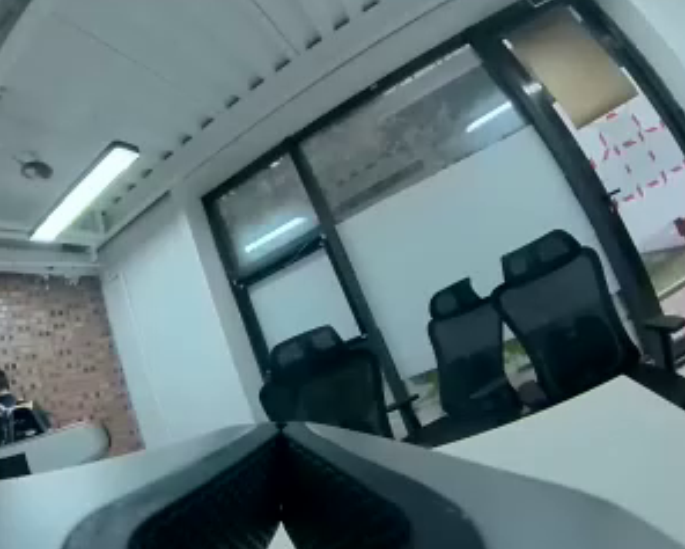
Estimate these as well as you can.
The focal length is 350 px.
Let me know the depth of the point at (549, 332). About 1.41 m
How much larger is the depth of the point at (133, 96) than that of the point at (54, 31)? About 0.67 m
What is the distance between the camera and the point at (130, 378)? About 2.72 m
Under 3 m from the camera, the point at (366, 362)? Yes
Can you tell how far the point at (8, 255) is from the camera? About 2.03 m
